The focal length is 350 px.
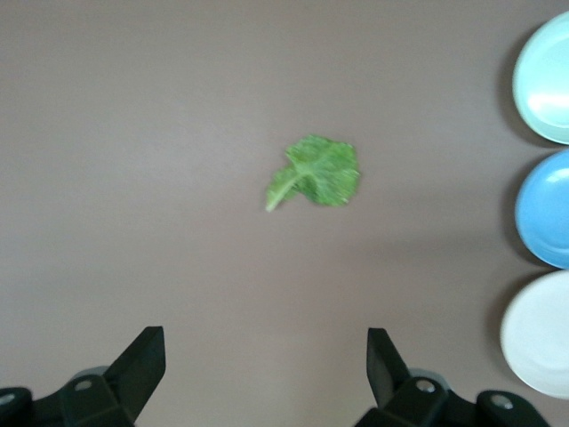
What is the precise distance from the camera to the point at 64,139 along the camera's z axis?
61.1 centimetres

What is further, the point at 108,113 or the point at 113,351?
the point at 113,351

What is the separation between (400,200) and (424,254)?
4.10 inches

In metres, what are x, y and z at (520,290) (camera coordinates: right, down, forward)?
(0.404, 0.127, 0.592)

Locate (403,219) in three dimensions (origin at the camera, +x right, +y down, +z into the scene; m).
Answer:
(0.198, 0.003, 0.589)

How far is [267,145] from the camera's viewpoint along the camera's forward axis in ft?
1.928

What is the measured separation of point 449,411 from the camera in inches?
3.91

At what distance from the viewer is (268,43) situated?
22.21 inches

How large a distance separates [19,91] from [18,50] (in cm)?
6.8

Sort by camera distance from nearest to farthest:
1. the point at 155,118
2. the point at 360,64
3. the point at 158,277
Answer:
the point at 360,64, the point at 155,118, the point at 158,277

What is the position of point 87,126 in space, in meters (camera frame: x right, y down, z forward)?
(-0.353, -0.160, 0.605)

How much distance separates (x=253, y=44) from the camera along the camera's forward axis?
566mm

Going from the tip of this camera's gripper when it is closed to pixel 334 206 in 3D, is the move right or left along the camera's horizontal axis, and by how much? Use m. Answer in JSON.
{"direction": "right", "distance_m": 0.092}

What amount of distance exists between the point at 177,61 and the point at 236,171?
209 millimetres

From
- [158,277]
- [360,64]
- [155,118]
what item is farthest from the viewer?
[158,277]

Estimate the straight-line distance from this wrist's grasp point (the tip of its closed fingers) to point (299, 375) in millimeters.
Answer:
534

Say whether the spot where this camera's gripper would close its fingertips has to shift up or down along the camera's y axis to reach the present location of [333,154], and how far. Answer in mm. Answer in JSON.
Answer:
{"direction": "up", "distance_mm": 167}

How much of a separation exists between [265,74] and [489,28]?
1.186 ft

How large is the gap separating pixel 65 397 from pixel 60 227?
641mm

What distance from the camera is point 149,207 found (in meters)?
0.618

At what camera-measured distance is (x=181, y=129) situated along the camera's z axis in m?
0.594

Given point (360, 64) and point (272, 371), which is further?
point (272, 371)

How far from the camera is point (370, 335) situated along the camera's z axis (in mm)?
142

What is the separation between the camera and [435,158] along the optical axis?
572 millimetres

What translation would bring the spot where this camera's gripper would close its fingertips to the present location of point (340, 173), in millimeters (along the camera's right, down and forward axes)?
(98, -136, 411)

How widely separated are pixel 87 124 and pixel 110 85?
8.1 cm

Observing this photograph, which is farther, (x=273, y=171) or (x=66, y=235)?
(x=66, y=235)
